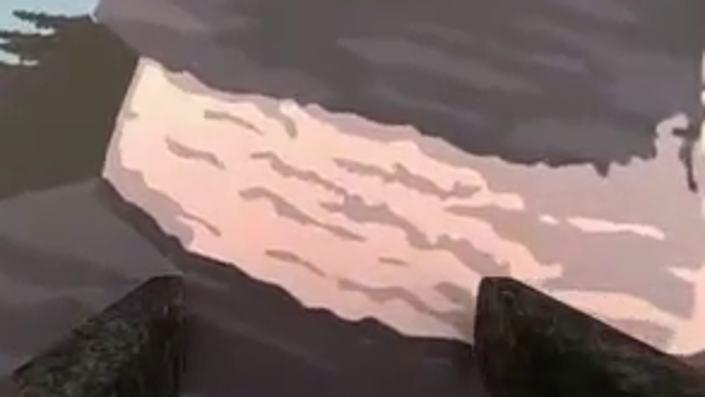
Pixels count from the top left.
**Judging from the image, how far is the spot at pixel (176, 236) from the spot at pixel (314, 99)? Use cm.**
About 2.9 cm

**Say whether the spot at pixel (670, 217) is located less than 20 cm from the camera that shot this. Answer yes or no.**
Yes

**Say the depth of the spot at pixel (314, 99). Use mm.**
About 117 mm

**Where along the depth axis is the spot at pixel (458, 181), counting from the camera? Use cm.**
About 12.0 cm

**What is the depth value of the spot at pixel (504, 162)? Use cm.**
About 12.2 cm

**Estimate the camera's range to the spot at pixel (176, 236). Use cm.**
About 11.1 cm

